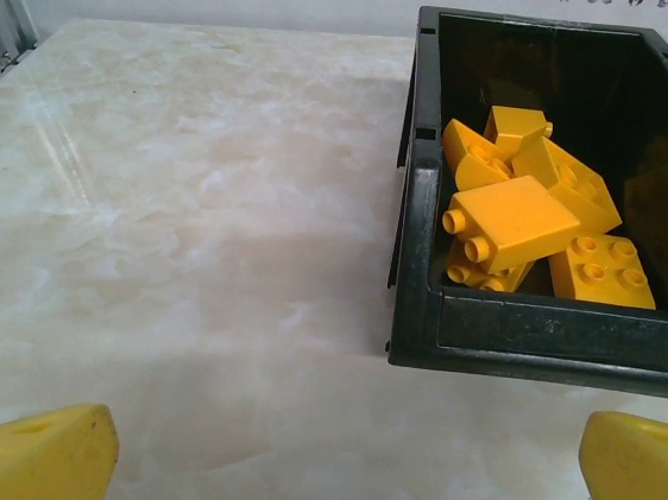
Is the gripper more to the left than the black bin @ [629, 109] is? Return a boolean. True
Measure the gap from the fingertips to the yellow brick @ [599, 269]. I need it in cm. 14.6
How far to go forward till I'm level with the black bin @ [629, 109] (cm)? 17.4
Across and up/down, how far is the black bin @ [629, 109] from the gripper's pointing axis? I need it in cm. 14.0 to the right and 3.9 up
